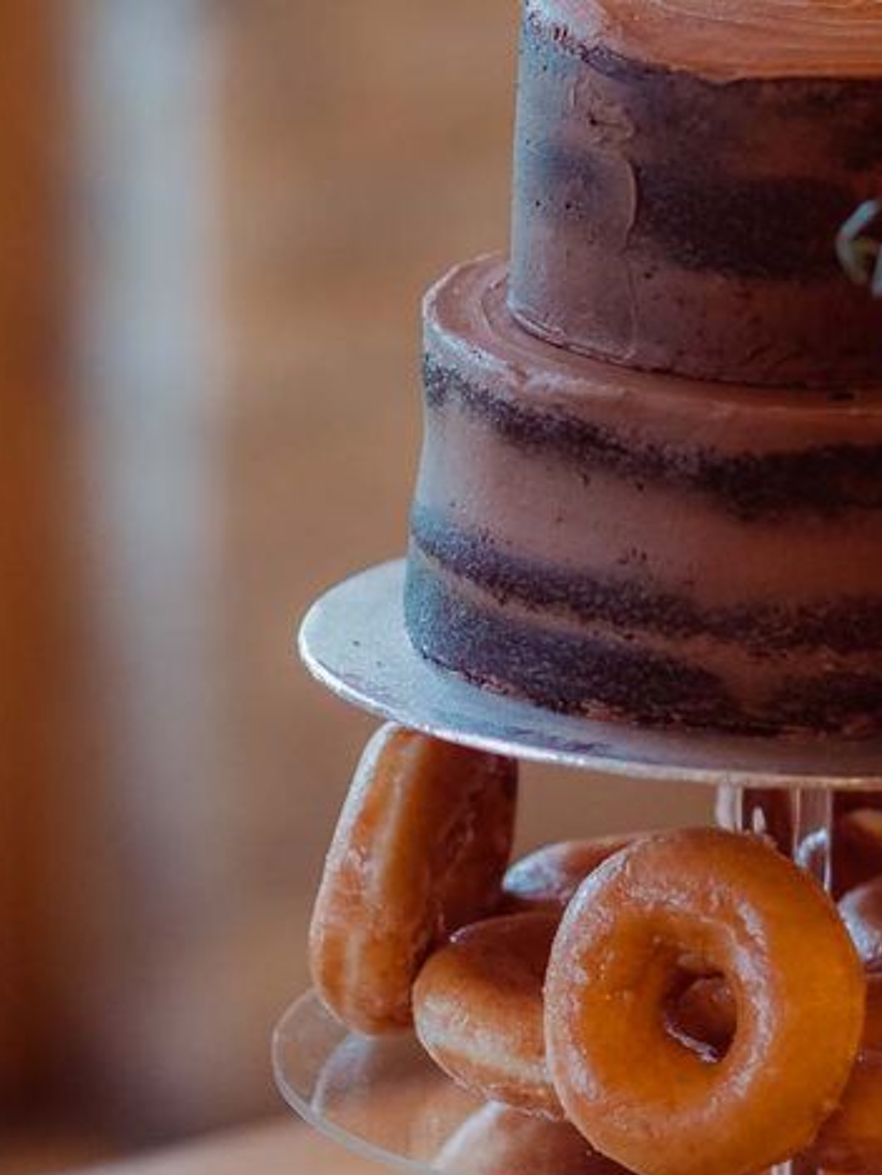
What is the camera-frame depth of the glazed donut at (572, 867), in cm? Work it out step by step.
Edge pixels: (510, 865), (635, 839)
Actual span across the line of sight ~ 3.5 cm
Apparent span = sqrt((635 - 510)**2 + (865 - 839)**2) = 128 px
Focal length ~ 5170 px
Distance from the camera = focal length * actual span / apparent span = 5170 * 3.5 / 128 = 141.4 cm
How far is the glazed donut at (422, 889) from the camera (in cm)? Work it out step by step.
Edge pixels: (456, 745), (360, 1032)
Actual span across the line of sight ~ 7.9 cm
Apparent span = sqrt((456 - 360)**2 + (1032 - 745)**2) = 303 px
Distance from the camera = focal length * actual span / apparent span = 5170 * 7.9 / 303 = 134.8 cm
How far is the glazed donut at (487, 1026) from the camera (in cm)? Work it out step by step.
Edge pixels: (531, 908), (531, 1114)
Actual span across the line of sight ~ 5.2 cm
Apparent span = 1114 - 908 = 206 px
Distance from the camera = focal length * actual span / apparent span = 5170 * 5.2 / 206 = 130.5 cm
